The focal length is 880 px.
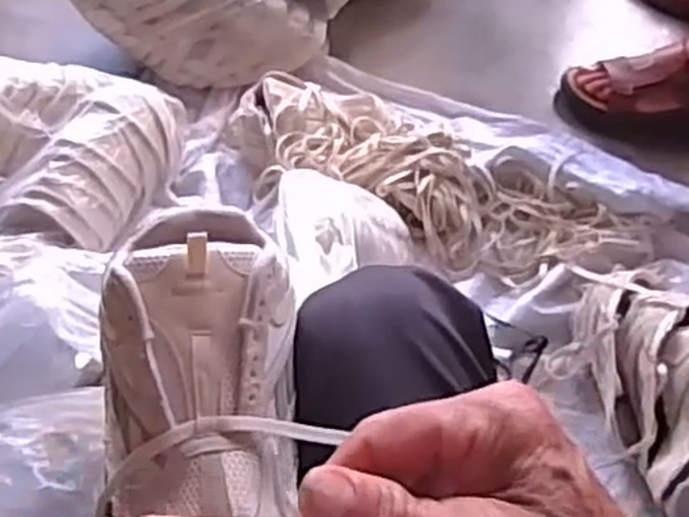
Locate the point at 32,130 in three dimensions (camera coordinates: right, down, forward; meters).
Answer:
(-0.426, -0.174, 1.150)

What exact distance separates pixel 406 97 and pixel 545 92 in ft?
0.90

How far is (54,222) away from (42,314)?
236mm

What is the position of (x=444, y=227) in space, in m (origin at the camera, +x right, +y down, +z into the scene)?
(0.127, -0.042, 1.200)

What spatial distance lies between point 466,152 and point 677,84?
332 mm

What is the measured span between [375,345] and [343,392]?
0.03 m

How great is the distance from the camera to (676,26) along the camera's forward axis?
1.53 m

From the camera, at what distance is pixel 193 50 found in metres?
1.30

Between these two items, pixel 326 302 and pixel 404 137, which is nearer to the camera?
pixel 326 302

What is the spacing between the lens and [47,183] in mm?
1047

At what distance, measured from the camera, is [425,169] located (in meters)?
1.20

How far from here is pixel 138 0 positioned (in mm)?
1268

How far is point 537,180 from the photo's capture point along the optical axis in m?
1.25

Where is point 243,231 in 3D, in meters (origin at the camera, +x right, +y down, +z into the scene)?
(-0.062, -0.016, 0.527)

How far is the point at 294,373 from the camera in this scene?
534mm

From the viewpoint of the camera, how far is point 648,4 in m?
1.56

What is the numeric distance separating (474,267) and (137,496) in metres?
0.79

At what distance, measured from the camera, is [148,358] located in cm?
46.9

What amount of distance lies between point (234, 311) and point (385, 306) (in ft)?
0.32
